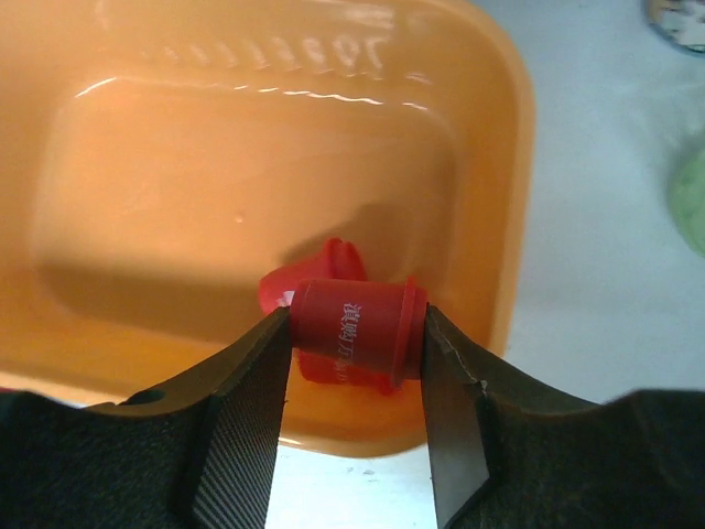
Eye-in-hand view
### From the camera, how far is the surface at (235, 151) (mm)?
221 mm

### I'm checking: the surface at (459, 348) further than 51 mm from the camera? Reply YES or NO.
YES

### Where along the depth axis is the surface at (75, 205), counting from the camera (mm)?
229 mm

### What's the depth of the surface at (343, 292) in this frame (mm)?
137 mm

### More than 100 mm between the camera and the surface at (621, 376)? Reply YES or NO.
YES

